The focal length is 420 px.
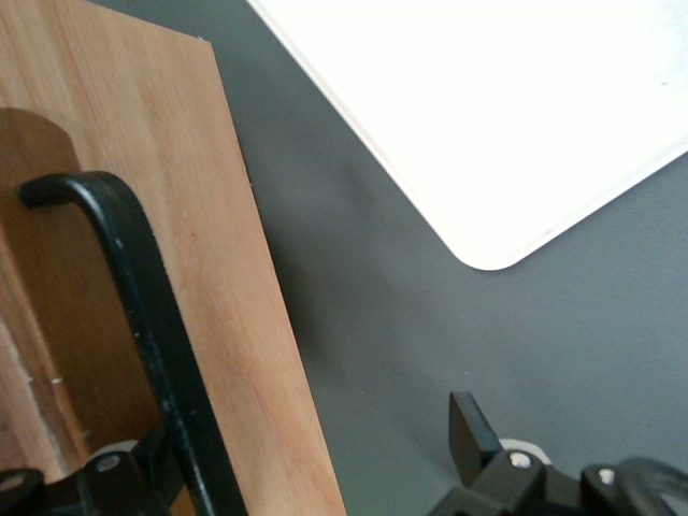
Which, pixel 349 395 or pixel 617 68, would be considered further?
pixel 349 395

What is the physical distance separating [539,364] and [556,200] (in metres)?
0.142

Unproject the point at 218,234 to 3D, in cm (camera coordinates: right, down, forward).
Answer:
(-6.2, -1.1, 19.8)

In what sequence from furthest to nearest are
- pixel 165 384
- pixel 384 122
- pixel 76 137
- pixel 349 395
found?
pixel 349 395, pixel 384 122, pixel 76 137, pixel 165 384

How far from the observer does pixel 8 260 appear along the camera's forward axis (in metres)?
0.114

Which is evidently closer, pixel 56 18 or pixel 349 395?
pixel 56 18

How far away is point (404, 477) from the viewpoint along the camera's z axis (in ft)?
1.455

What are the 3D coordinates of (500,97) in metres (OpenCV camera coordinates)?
(0.113, -0.120, 0.307)

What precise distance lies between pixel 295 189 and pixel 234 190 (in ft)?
0.603

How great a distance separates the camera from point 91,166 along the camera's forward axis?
0.479ft

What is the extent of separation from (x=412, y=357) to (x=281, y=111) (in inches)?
10.40

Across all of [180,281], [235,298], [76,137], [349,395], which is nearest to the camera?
[76,137]

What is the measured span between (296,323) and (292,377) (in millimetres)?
228

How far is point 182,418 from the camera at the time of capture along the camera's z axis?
0.355 feet

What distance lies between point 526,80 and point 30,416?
0.333 meters

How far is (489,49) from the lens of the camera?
0.302 meters

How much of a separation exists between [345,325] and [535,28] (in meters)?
0.297

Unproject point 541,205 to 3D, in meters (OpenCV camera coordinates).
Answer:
(0.147, -0.040, 0.316)

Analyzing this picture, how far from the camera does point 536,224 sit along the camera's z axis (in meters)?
0.320

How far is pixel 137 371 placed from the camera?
5.55 inches

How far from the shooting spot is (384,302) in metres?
0.396

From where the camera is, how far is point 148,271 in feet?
0.362
